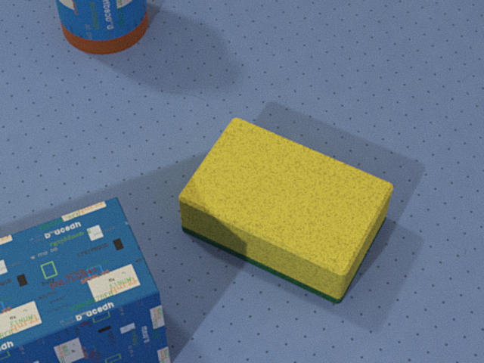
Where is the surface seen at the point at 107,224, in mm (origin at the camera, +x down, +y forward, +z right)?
(22, 474, -70)

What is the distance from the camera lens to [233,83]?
2.130 feet

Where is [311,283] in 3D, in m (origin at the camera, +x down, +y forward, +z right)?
(0.061, 0.546, 0.041)

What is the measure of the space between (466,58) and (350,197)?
0.593ft

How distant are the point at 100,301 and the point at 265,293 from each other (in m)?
0.135

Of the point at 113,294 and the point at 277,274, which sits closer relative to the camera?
the point at 113,294

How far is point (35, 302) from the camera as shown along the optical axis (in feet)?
1.473

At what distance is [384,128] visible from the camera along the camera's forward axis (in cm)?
62.7

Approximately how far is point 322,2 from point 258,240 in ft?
0.780

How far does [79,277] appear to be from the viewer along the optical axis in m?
0.457

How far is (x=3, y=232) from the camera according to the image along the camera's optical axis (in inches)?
22.79

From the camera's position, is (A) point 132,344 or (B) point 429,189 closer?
(A) point 132,344

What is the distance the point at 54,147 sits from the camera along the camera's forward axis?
2.024 feet

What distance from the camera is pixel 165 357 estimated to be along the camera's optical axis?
0.517 m

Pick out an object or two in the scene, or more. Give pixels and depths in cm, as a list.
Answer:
- sponge (285,209): 54.3 cm

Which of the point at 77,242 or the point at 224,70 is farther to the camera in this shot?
the point at 224,70

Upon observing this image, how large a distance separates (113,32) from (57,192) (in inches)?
5.01

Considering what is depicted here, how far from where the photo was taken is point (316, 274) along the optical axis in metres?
0.534
